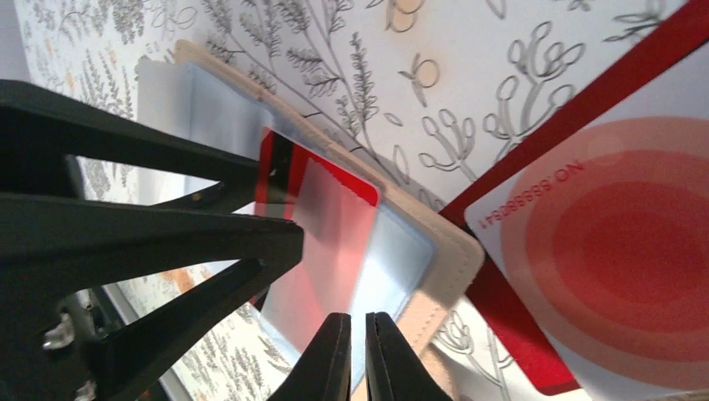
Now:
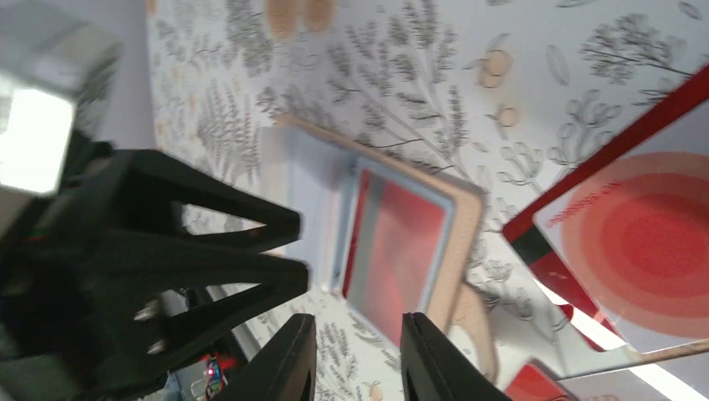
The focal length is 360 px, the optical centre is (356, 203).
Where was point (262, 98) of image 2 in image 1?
[140, 70]
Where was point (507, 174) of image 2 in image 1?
[431, 155]
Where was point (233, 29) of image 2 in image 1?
out of view
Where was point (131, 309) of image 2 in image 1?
moved
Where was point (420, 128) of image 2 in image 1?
[317, 97]
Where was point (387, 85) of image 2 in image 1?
[275, 40]
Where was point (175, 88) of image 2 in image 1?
[52, 65]
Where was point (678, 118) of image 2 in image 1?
[672, 56]
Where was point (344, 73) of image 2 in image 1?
[224, 29]
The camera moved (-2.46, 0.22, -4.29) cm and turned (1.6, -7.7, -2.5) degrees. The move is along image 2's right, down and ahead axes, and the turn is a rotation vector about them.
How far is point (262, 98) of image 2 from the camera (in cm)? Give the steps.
In image 1: (140, 70)
Lens distortion: small
Corrected for the turn = (140, 70) rotated by (-1.6, 7.7, 2.5) degrees = (208, 82)
Disparity in x = 208 - 262 = -54 px
Pixels from centre = 208 - 356 = -148 px
Depth = (focal length * move right - pixels from centre * move ahead) / disparity = (360 * (-2.46) - (-148) * (-4.29)) / (-54) = (-885.6 - 634.92) / (-54) = -1520.52 / (-54) = 28.2 cm
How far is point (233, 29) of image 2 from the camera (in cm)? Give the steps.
In image 1: out of view, so can't triangulate
Depth by eye ~ 29.0 cm
